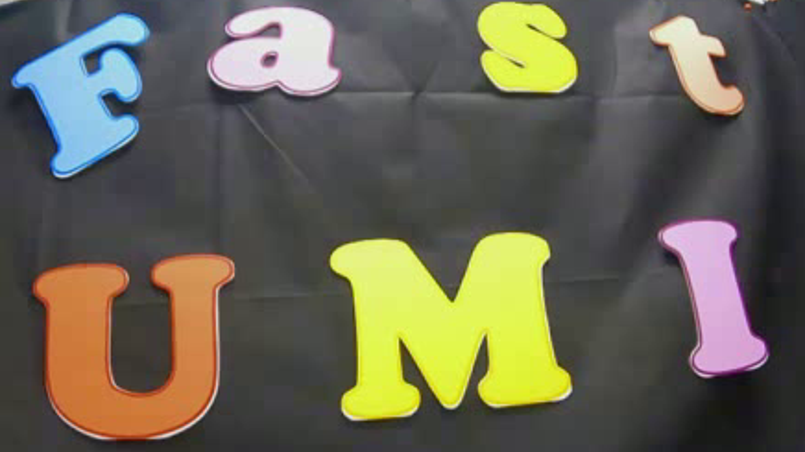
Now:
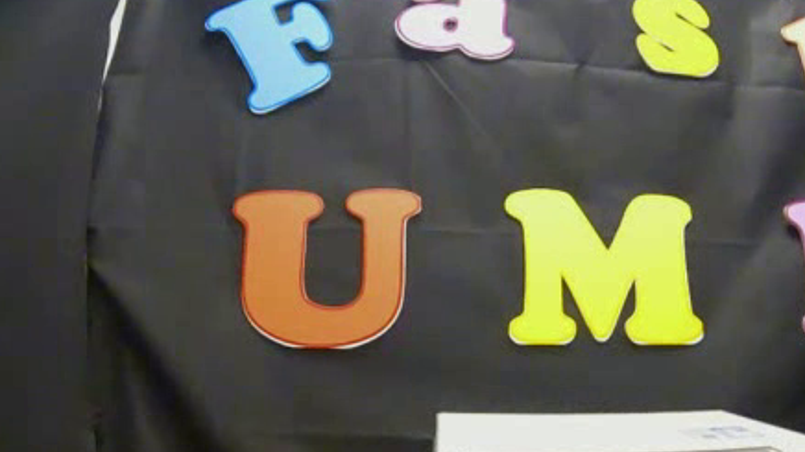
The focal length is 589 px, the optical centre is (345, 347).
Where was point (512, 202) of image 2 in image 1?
[339, 257]
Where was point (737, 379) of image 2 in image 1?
[615, 433]
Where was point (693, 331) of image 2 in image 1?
[559, 385]
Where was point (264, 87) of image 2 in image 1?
[69, 147]
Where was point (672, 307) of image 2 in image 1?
[533, 360]
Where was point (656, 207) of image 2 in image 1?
[507, 247]
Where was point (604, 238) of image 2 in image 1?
[448, 289]
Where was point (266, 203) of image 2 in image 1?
[67, 280]
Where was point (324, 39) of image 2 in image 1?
[132, 88]
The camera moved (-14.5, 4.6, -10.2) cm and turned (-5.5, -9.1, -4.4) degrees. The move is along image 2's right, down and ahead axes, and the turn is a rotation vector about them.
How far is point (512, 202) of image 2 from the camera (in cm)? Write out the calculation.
Same point in image 1: (339, 257)
Lens distortion: too large to triangulate
Depth by eye: about 93.5 cm
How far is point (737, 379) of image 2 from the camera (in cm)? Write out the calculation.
Same point in image 1: (615, 433)
Lens distortion: too large to triangulate
Depth by eye: about 84.6 cm
